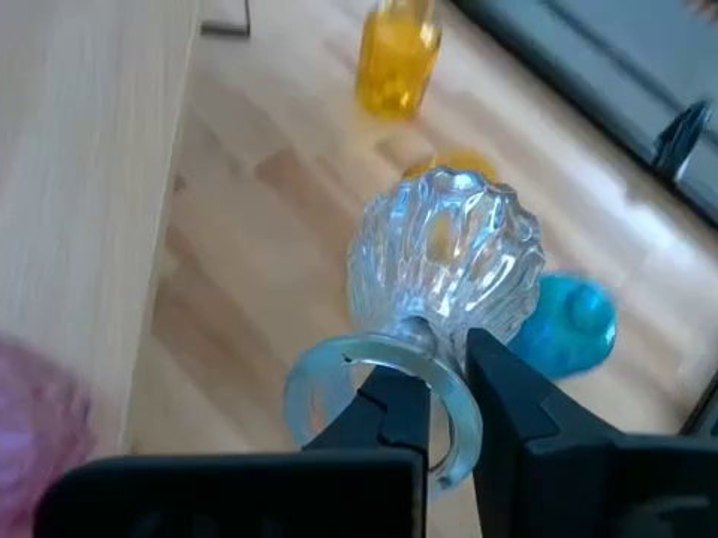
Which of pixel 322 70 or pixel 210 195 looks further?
pixel 322 70

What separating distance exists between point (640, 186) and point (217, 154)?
376mm

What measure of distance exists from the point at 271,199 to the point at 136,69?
15.7 cm

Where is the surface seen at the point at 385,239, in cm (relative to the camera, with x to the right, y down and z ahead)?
(0.7, -0.8, 12.6)

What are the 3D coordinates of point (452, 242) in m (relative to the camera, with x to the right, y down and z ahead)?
(0.024, -0.007, 0.121)

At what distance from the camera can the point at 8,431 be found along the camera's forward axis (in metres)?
0.141

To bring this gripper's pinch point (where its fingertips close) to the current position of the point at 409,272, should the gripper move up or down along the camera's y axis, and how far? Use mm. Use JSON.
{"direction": "up", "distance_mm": 18}

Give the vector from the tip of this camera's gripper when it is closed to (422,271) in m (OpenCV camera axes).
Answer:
(-0.004, -0.018, 0.009)

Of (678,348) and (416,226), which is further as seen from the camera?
(678,348)

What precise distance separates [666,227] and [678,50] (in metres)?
1.828

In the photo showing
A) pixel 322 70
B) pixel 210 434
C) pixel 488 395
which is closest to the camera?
pixel 488 395

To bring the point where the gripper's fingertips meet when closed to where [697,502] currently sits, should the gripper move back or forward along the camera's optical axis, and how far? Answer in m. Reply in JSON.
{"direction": "back", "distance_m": 0.075}

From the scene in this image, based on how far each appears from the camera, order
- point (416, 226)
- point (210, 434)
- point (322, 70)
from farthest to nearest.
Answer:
point (322, 70) > point (210, 434) > point (416, 226)

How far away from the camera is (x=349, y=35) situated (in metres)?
0.458

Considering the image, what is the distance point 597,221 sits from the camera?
412 mm

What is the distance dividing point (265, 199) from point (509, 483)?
1.138ft

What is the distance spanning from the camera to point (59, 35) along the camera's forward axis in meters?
0.242

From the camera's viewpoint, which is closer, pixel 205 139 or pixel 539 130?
pixel 205 139

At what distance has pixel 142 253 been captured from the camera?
20.6 cm

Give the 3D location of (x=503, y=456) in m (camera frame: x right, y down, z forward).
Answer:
(0.020, 0.025, 0.064)

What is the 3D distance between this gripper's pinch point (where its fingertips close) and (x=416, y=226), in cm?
3.4

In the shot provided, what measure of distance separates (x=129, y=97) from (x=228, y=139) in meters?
0.171

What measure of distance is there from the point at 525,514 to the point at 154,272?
18.4cm

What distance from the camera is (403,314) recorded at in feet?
0.362

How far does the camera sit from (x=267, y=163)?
0.397m

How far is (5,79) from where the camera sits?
230 mm

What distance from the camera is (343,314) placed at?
0.357 meters
